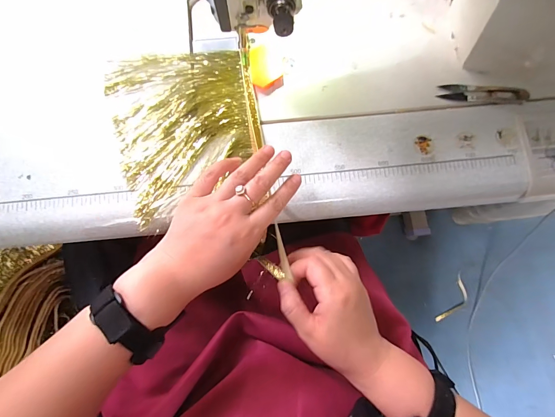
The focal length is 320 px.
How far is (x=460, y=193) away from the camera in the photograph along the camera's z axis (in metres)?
0.377

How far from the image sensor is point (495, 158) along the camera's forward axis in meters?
0.379

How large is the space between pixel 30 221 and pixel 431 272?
1.055 m

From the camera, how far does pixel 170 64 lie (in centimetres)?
38.2

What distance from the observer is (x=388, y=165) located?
1.220ft

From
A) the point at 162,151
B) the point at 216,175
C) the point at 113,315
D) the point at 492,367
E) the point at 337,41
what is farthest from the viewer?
the point at 492,367

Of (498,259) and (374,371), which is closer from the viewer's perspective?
(374,371)

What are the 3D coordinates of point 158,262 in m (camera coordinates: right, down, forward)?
(-0.107, 0.048, 0.279)

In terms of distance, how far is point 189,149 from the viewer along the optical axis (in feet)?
1.190

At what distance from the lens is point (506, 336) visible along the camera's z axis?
39.88 inches

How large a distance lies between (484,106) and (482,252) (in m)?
0.816

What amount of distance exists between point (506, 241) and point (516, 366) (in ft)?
1.238

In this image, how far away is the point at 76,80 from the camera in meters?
0.382

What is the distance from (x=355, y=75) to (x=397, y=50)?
6.4cm

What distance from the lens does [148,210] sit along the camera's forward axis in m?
0.349

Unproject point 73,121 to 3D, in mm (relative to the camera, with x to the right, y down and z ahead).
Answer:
(-239, -101, 363)

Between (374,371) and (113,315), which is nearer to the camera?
(113,315)

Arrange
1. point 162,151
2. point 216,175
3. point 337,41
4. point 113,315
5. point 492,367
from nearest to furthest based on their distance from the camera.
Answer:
1. point 113,315
2. point 216,175
3. point 162,151
4. point 337,41
5. point 492,367

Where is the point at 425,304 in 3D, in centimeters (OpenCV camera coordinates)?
(46.7, 30.2, 102.6)

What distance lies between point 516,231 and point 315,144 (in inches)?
39.08

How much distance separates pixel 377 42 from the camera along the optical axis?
1.326ft

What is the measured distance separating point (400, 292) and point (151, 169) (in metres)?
0.935
